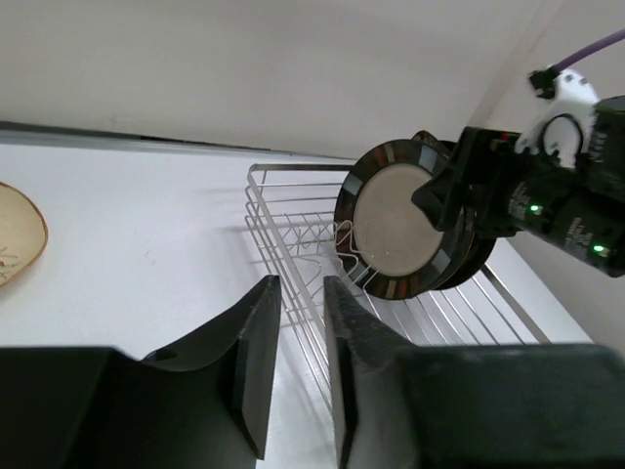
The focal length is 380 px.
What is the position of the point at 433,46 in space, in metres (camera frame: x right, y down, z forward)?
(0.233, -0.384, 0.751)

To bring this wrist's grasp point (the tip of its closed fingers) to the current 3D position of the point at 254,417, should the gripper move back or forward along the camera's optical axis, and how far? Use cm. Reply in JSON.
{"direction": "back", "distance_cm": 5.0}

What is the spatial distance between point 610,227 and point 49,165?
65.2 cm

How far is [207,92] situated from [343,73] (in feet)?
0.837

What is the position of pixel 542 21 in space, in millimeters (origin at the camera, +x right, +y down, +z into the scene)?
(480, -463, 799)

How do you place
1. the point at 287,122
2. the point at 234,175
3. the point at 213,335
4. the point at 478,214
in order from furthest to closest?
the point at 287,122 → the point at 234,175 → the point at 478,214 → the point at 213,335

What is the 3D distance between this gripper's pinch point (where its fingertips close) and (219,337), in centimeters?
6.6

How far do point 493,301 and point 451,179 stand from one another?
414mm

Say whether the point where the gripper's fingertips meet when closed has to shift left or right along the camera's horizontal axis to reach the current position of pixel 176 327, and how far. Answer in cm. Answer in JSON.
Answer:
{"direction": "left", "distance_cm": 15.6}

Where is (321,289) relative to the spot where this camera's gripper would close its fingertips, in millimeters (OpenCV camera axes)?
(15, 57, 414)

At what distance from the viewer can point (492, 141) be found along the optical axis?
1.068ft

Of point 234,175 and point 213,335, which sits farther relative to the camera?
point 234,175

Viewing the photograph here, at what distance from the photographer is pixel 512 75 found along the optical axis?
0.886 m

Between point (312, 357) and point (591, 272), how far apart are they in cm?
64.0

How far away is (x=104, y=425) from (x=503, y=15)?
3.111 ft

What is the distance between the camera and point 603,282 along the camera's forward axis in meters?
0.753

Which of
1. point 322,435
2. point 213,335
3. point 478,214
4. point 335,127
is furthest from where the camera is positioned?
point 335,127

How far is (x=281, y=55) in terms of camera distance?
0.646 metres

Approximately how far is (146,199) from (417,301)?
44.7 cm

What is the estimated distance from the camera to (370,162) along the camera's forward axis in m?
0.565

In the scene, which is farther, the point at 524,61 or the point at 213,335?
the point at 524,61

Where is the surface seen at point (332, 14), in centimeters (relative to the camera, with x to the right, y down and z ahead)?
(2.8, -37.4, 62.7)

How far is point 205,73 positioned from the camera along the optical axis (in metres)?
0.618

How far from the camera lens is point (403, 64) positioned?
757 millimetres

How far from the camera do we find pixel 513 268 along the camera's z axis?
79.6cm

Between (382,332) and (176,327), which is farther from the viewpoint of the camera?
(176,327)

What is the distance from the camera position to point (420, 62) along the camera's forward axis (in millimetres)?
767
